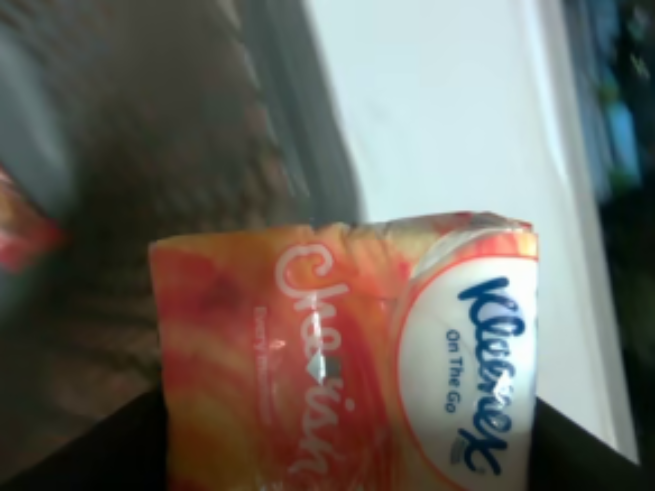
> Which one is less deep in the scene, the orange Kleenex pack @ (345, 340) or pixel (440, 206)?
the orange Kleenex pack @ (345, 340)
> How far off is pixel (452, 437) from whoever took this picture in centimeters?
7.1 centimetres
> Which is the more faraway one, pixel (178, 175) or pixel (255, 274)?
pixel (178, 175)
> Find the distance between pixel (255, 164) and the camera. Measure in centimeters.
29.2 centimetres
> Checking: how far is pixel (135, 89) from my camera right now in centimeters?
31.6 centimetres
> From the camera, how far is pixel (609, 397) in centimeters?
56.4 centimetres
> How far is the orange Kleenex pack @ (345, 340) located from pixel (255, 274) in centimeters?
2.0 centimetres
